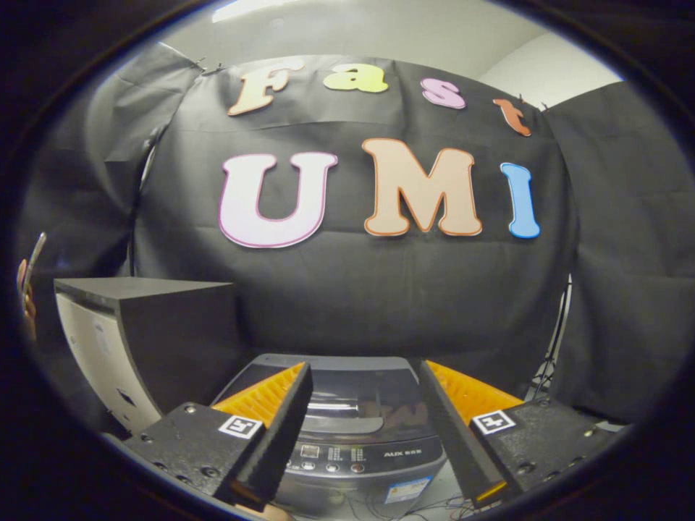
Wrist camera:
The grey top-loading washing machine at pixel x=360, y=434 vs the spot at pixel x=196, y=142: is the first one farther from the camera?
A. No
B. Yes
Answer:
A
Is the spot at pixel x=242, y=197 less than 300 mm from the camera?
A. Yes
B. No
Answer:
B
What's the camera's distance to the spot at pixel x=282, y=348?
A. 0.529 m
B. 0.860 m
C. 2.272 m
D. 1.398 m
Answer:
A
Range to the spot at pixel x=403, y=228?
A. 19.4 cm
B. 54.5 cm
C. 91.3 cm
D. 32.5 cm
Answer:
B
